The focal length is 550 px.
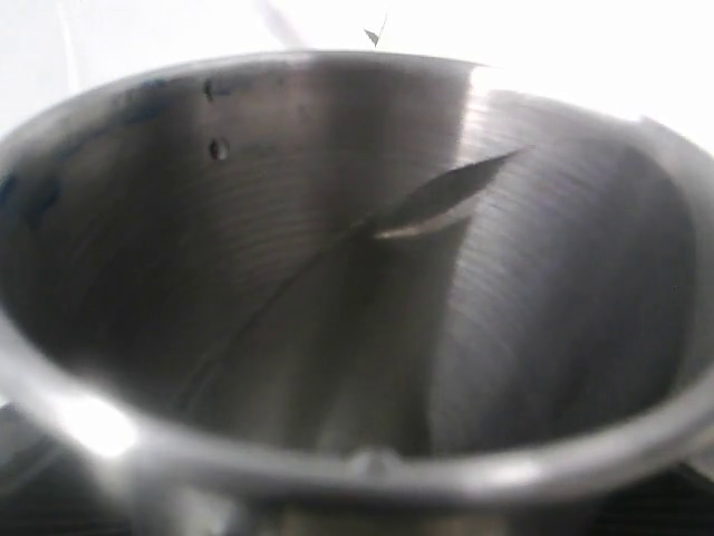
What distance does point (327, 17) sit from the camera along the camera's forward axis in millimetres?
632

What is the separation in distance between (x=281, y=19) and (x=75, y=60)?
24.1 centimetres

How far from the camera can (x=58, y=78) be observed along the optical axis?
0.387 m

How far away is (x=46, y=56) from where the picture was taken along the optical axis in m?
0.386

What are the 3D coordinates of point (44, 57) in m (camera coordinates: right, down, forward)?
(-0.216, -0.128, 0.384)

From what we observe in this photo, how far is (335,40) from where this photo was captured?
63.1cm

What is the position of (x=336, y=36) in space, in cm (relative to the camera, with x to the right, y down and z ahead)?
(-2.2, -23.6, 63.5)

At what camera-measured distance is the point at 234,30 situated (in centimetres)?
52.5

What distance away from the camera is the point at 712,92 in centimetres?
34.4

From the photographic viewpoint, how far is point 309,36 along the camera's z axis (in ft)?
1.975

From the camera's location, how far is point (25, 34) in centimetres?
38.2

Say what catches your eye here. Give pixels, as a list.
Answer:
- steel cup (335, 279)
